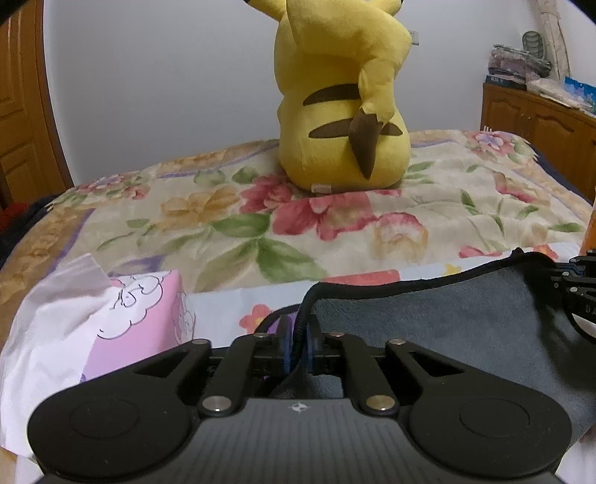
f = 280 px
Looking through the camera, the point at (373, 202) is about 39.7 centimeters away.
The depth of the point at (357, 346) is 9.4 centimeters.
The point at (342, 251) and the point at (138, 326) differ in depth, and the closer of them is the point at (138, 326).
The vector from the point at (138, 326) to the point at (357, 346) has a length of 12.5 centimeters.
Between the point at (342, 251) and the point at (373, 202), the distance is 12.3 centimeters.
When the point at (214, 125) and the point at (279, 244) are compared by distance to the camera, the closer is the point at (279, 244).
Straight-line distance, the point at (460, 127) to the point at (214, 125): 145.7 centimeters.
Seen from the camera, the point at (460, 127) lies at a depth of 139.8 centimeters.
